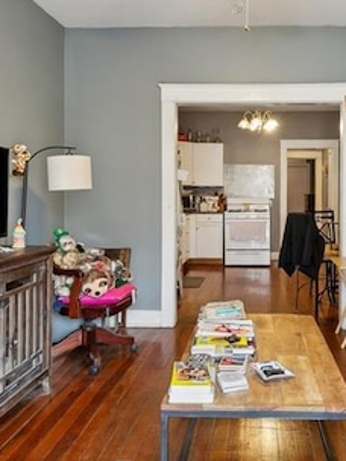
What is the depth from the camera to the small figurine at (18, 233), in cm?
278.1
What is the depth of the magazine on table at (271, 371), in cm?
188.6
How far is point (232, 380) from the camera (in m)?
1.781
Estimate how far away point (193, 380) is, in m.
1.688
